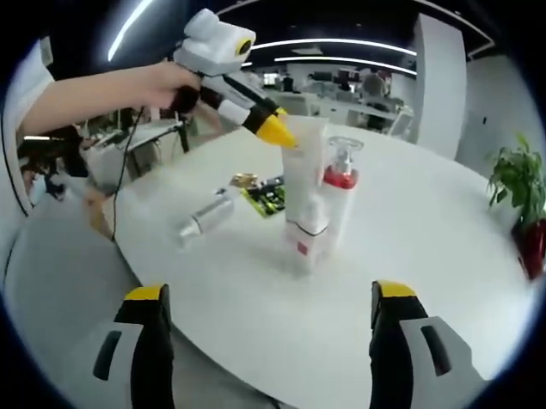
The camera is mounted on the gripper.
From where the picture was taken, the spot at (324, 57) is about 3.5 m away.
The camera sees the spot at (300, 76) at a depth of 4.0 m.
The spot at (272, 88) appears at a camera distance of 4.4 m.
The estimated depth of the spot at (356, 74) from the camera is 3.4 m.
The 3D distance between the spot at (148, 231) and the spot at (272, 88) comes to 5.2 m.
As far as I can tell, the spot at (129, 220) is 0.3 m from the camera.
From the viewpoint of this photo, the spot at (198, 241) is 0.3 m away.
The estimated depth of the spot at (148, 231) from the camera is 0.3 m.
